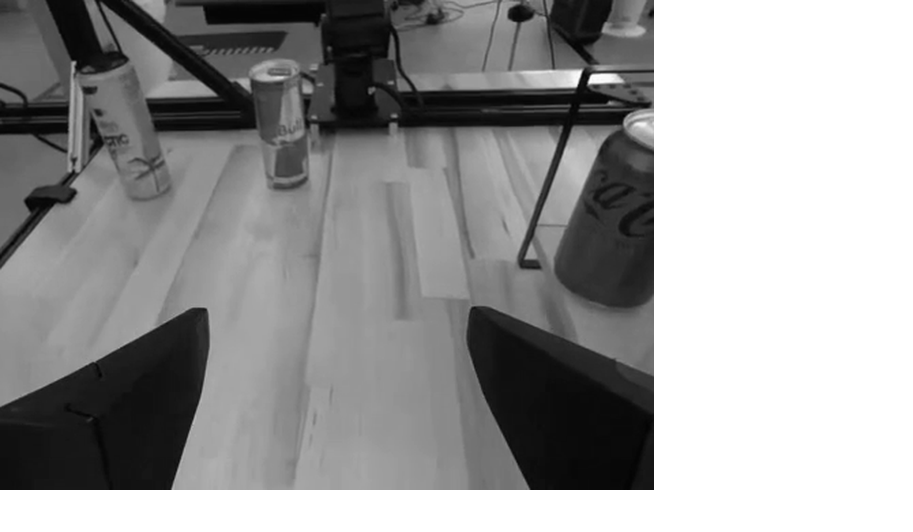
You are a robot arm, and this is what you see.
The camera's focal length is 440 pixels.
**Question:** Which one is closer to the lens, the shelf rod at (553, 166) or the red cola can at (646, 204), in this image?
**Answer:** the red cola can

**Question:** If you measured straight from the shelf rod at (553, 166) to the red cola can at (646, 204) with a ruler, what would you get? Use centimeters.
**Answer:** 10.1 cm

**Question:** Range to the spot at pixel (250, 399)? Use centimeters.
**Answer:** 32.6 cm

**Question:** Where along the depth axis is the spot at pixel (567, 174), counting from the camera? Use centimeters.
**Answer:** 52.2 cm

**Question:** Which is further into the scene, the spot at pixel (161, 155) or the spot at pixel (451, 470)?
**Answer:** the spot at pixel (161, 155)

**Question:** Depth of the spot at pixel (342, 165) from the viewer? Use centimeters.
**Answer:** 55.4 cm

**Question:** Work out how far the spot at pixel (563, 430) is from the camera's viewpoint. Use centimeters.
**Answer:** 7.6 cm

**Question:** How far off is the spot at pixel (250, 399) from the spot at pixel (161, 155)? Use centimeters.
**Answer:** 31.6 cm

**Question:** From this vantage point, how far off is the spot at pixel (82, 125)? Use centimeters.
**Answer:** 58.3 cm

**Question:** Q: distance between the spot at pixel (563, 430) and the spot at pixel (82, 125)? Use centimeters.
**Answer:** 65.8 cm

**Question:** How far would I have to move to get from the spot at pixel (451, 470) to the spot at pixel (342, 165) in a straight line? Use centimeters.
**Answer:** 36.6 cm

